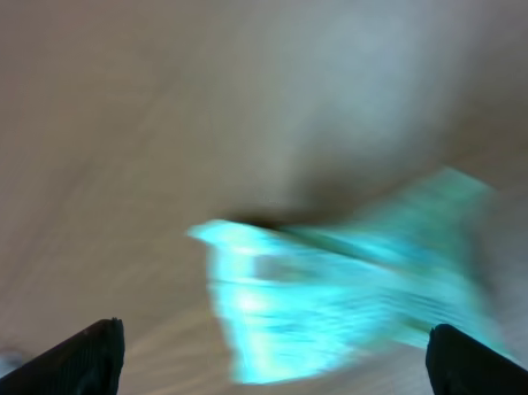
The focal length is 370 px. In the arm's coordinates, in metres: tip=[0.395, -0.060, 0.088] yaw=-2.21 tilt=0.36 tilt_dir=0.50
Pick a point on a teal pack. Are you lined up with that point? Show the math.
Teal pack: at (329, 292)
Where the gripper would land: (342, 224)
Offset right in the picture ≈ -0.005 m
Offset up in the picture ≈ -0.037 m
Picture right, in the arm's axes = (cos(yaw), sin(yaw)) = (cos(-2.21), sin(-2.21)) = (-0.597, -0.803)
Picture up, in the arm's axes = (-sin(yaw), cos(yaw)) = (0.803, -0.597)
Move = offset right × picture right + offset up × picture up = -0.005 × (-0.597, -0.803) + (-0.037) × (0.803, -0.597) = (-0.027, 0.026) m
Target = tip + move = (0.395, -0.060) + (-0.027, 0.026) = (0.368, -0.034) m
Distance to move = √((-0.027)² + 0.026²) = 0.037 m
Lined up (within 0.02 m)? 0.037 ≥ 0.02, so no
